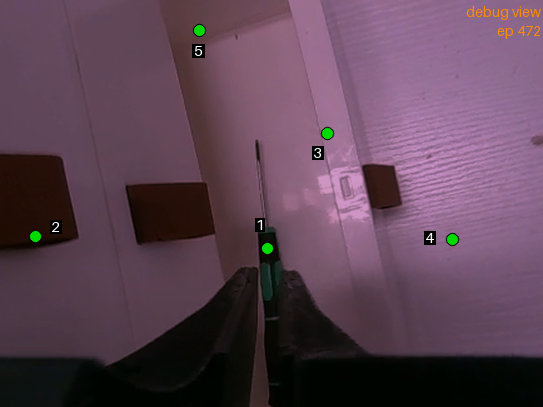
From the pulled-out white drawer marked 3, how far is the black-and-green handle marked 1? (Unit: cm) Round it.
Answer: 10 centimetres
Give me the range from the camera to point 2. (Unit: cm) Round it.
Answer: 11 centimetres
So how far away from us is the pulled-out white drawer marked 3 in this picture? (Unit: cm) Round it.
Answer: 21 centimetres
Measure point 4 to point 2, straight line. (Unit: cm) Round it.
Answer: 21 centimetres
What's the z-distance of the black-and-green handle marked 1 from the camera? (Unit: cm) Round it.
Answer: 29 centimetres
